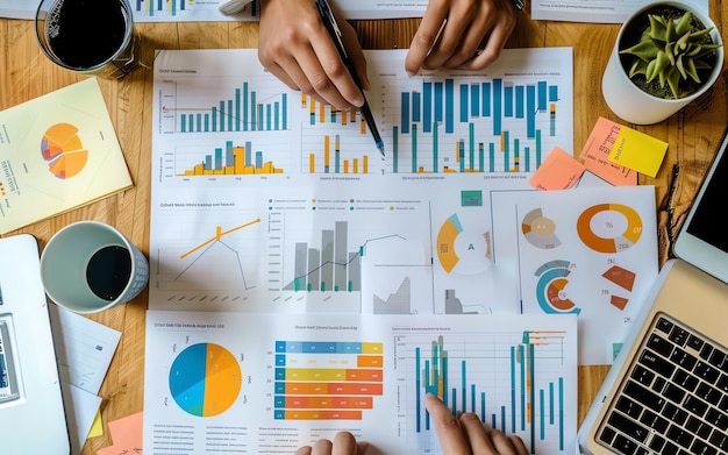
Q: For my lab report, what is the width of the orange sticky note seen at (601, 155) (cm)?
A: 6.1
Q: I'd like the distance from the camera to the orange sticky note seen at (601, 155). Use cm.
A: 73.5
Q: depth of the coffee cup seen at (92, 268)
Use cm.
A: 72.0
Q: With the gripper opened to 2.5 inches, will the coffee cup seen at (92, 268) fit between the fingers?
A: no
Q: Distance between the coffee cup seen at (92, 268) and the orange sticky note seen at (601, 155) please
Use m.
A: 0.484
